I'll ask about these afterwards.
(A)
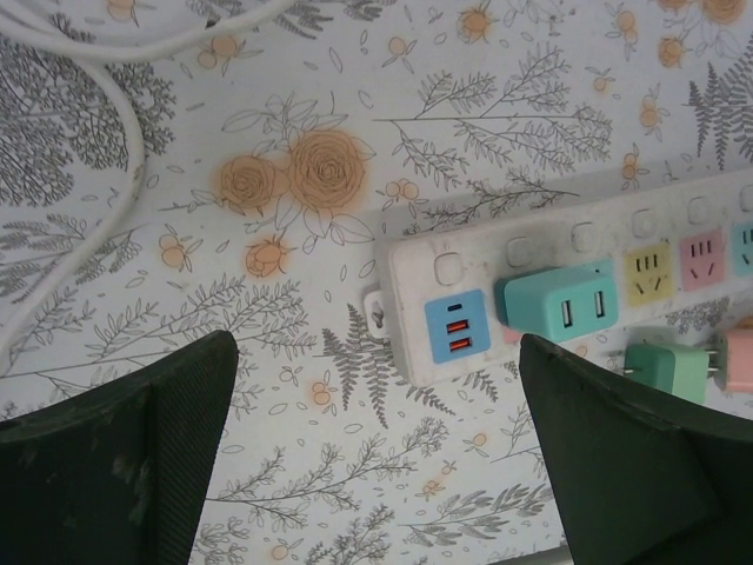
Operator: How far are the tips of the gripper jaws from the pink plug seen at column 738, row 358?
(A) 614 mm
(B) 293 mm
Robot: (B) 293 mm
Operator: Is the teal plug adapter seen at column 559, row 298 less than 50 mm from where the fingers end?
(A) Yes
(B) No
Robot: (B) No
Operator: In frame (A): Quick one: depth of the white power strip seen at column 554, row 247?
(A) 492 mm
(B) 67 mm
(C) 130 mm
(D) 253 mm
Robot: (D) 253 mm
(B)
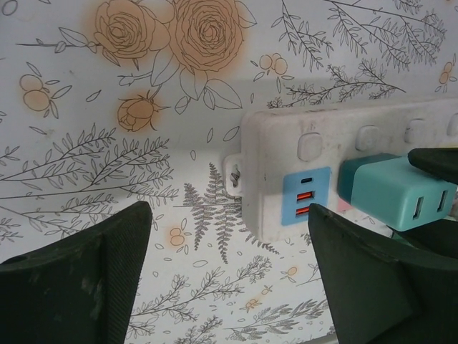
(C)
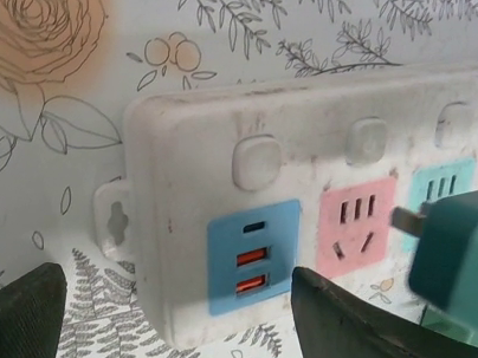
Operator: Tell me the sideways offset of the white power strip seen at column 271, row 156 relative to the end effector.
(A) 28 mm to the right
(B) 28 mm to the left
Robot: (A) 28 mm to the right
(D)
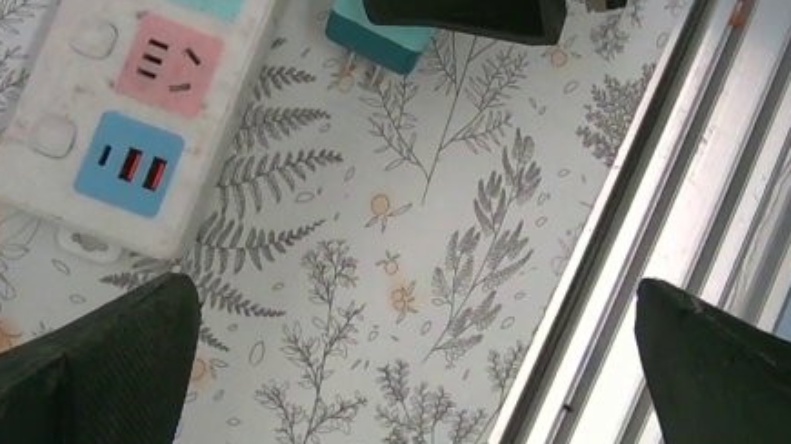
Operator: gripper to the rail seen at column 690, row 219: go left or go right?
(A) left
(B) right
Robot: (B) right
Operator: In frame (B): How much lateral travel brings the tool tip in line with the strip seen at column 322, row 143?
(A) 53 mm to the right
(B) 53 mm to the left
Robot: (A) 53 mm to the right
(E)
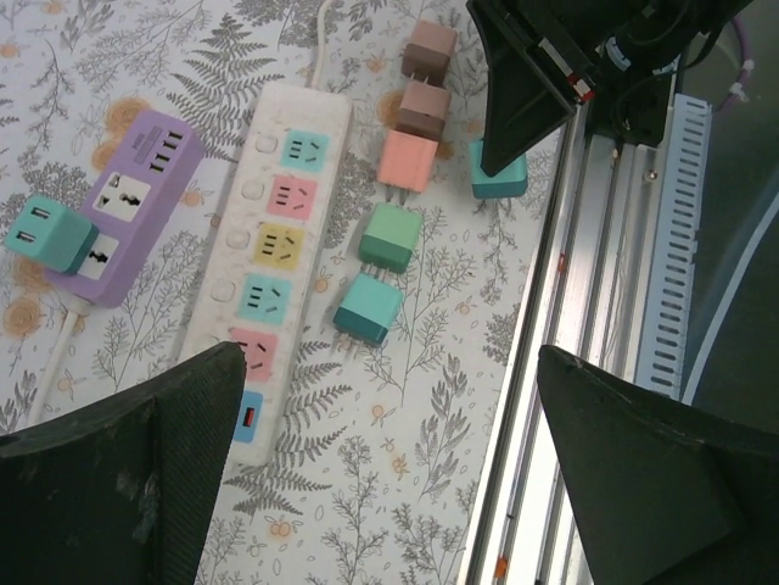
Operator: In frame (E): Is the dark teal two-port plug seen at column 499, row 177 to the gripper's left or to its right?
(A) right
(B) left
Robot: (A) right
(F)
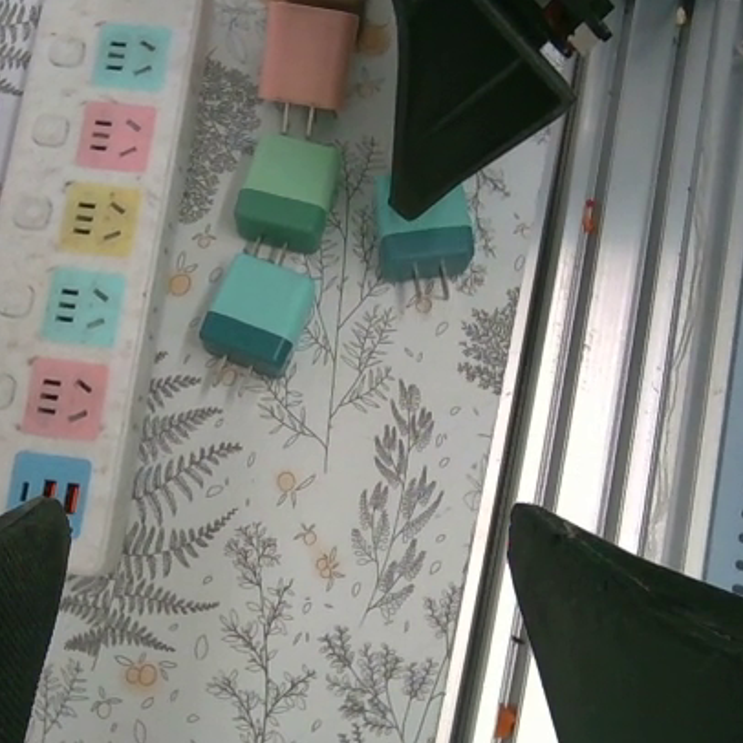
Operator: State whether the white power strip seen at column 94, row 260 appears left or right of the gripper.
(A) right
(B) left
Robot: (B) left
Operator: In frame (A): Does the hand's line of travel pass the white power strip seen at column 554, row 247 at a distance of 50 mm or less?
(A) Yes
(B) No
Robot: (B) No
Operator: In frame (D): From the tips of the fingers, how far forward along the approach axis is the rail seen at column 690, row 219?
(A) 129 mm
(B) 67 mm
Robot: (A) 129 mm
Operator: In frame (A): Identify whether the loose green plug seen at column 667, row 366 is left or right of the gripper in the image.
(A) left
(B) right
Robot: (B) right
